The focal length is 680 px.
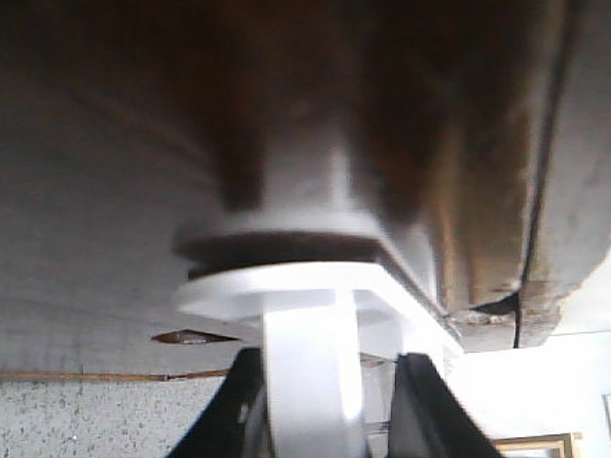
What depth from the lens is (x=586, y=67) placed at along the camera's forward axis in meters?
0.05

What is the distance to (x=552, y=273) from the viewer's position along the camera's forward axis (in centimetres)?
13.1

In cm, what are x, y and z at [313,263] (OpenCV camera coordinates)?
(0.1, 0.5, 9.0)

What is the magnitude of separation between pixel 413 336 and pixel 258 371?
50 mm

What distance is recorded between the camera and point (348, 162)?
0.215ft

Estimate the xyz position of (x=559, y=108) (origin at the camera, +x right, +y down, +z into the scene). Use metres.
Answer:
(0.022, -0.011, 0.059)

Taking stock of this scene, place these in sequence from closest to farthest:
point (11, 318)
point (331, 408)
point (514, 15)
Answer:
point (514, 15)
point (331, 408)
point (11, 318)

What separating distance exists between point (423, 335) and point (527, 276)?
0.101 ft

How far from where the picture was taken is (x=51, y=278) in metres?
0.10

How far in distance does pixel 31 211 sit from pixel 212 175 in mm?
21

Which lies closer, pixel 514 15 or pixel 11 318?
pixel 514 15

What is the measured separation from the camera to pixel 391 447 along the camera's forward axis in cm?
11.8

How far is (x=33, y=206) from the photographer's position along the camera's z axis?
72mm

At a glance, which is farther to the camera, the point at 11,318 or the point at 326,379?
the point at 11,318

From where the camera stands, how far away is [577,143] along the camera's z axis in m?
0.07

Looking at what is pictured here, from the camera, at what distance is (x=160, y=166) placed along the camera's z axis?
2.51 inches
